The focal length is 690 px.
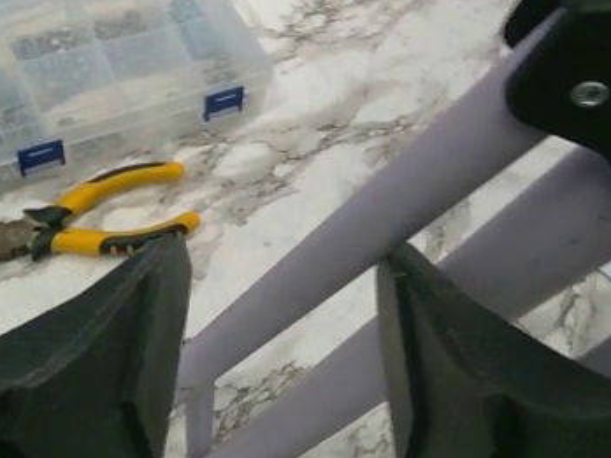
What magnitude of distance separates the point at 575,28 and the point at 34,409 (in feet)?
0.264

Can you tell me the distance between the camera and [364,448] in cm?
37.5

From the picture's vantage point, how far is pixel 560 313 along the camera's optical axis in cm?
44.0

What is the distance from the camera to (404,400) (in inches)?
4.50

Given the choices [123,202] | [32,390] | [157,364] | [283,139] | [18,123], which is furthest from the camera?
[283,139]

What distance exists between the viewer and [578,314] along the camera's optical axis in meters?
0.441

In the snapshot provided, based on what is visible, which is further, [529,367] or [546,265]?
[546,265]

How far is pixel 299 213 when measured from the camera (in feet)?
1.468

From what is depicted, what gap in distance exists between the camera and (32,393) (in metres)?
0.070

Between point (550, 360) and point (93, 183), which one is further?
point (93, 183)

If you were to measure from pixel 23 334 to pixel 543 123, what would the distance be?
0.081 meters

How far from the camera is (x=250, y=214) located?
44.1 cm

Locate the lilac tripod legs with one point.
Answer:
[323, 269]

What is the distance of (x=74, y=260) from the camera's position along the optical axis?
404 mm

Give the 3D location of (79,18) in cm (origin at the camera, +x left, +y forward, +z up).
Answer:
(15.3, 45.5, 14.2)

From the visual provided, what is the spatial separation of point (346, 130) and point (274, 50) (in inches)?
3.64

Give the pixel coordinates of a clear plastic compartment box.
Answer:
(86,67)

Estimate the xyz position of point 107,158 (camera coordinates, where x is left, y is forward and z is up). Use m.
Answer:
(0.126, 0.439, 0.045)

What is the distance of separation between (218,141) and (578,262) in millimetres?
364
